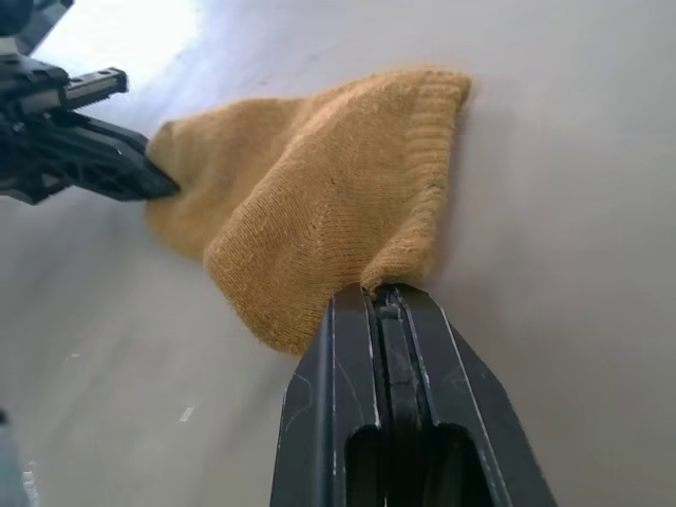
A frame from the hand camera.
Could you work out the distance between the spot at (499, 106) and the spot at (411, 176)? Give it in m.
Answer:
Straight line: 0.041 metres.
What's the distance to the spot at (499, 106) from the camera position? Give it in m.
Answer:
It's roughly 0.126 metres from the lens.
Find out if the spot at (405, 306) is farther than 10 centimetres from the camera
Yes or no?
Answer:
No
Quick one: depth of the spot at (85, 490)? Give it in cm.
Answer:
Estimated at 15.5 centimetres.
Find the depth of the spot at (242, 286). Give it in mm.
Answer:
112 millimetres or so.
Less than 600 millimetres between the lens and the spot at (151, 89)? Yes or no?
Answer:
Yes
